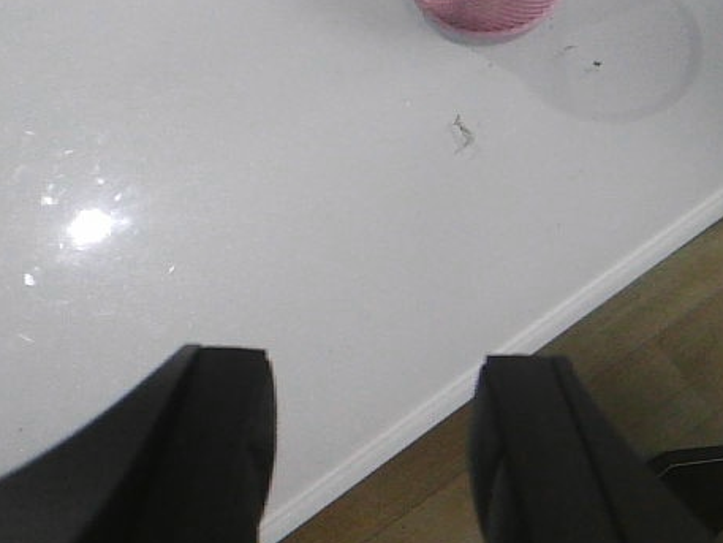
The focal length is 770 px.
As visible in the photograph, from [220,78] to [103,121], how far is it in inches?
2.38

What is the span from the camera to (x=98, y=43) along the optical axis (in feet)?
1.301

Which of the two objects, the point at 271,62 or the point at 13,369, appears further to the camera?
the point at 271,62

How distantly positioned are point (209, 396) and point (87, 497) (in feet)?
0.089

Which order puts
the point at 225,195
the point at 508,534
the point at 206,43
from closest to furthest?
the point at 508,534
the point at 225,195
the point at 206,43

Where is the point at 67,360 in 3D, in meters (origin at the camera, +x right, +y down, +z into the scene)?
(-0.126, 0.038, 0.341)

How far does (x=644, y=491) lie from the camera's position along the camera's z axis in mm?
86

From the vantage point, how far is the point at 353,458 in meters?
0.320

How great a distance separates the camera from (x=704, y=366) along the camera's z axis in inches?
40.97

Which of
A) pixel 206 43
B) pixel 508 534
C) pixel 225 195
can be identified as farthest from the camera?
pixel 206 43

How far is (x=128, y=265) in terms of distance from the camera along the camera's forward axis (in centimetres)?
35.5

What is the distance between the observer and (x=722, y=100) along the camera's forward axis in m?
0.362

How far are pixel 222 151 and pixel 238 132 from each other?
0.012m

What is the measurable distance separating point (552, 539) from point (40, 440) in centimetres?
29.6

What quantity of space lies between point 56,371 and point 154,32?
17.6cm

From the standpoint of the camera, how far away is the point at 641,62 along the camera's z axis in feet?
1.218

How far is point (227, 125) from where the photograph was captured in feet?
1.231

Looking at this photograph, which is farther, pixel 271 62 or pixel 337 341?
pixel 271 62

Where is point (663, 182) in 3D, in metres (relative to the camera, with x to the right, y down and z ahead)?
(0.138, -0.040, 0.350)

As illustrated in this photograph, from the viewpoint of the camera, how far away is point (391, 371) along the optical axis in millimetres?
330

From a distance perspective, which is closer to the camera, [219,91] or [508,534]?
[508,534]

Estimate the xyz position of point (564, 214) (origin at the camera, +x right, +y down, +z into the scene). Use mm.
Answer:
(92, -26, 348)

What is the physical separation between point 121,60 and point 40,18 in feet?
0.176
